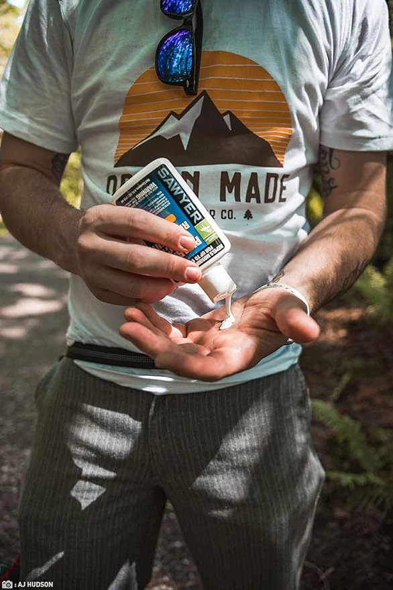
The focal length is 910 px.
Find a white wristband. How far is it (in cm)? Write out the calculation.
Pixel: (289, 290)
Edge pixels: (274, 282), (307, 315)
Size in pixels = sqrt((307 - 274)**2 + (315 - 282)**2) = 47 px
Real size ~ 4.2 cm
Depth = focal length * real size / size in pixels = 910 * 4.2 / 47 = 81.3 cm
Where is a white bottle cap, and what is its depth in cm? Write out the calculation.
Pixel: (216, 283)
Edge pixels: (208, 268), (225, 297)
Size in pixels = sqrt((225 - 208)**2 + (297 - 268)**2) = 34 px
Real size ~ 3.1 cm
Depth = focal length * real size / size in pixels = 910 * 3.1 / 34 = 83.0 cm
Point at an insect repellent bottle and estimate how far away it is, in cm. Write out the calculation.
Pixel: (183, 213)
Edge pixels: (141, 170), (234, 290)
Size in pixels = sqrt((234 - 141)**2 + (290 - 170)**2) = 152 px
Real size ~ 13.8 cm
Depth = focal length * real size / size in pixels = 910 * 13.8 / 152 = 82.6 cm
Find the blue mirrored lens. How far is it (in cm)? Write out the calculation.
Pixel: (176, 57)
Edge pixels: (170, 82), (182, 29)
Size in pixels = sqrt((182 - 170)**2 + (82 - 29)**2) = 54 px
Real size ~ 5.1 cm
Depth = focal length * real size / size in pixels = 910 * 5.1 / 54 = 85.9 cm
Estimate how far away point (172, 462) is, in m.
0.897
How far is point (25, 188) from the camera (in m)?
0.922
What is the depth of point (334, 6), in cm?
87.5
